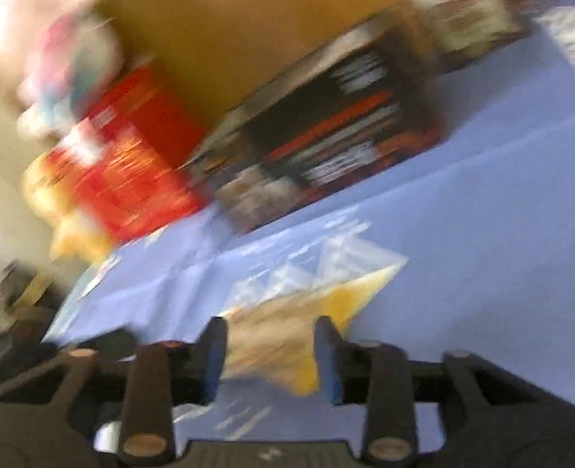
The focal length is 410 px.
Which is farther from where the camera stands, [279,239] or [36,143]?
[36,143]

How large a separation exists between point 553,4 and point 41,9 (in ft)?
2.25

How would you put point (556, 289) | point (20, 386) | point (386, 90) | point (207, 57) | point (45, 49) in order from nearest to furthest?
point (20, 386) < point (556, 289) < point (386, 90) < point (45, 49) < point (207, 57)

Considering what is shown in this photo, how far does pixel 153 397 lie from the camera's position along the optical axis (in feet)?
0.23

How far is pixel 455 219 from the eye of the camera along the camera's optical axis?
0.655ft

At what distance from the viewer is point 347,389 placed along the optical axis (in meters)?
0.09

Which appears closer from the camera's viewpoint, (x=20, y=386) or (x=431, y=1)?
(x=20, y=386)

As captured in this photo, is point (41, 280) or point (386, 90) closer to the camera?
point (386, 90)

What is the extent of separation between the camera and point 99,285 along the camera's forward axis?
1.902 ft

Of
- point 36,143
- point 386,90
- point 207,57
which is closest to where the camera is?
point 386,90

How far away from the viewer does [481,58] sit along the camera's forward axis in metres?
0.32

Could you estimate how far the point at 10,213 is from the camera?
75.3cm

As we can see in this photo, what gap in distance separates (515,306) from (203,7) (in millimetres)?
490

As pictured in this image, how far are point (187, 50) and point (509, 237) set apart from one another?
489 millimetres

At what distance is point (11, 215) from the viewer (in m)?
0.75

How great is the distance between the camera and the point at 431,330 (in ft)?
0.55

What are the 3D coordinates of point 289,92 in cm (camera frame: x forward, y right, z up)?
(27.5, 0.2, 9.8)

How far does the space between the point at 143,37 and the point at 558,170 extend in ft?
1.77

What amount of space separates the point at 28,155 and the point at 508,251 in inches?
35.45

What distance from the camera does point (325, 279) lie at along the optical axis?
0.24 meters

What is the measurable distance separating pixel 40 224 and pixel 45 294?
0.15m

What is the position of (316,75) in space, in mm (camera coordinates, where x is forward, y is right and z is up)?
(262, 20, 105)

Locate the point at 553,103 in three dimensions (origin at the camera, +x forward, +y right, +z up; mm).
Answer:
(205, 163, 78)
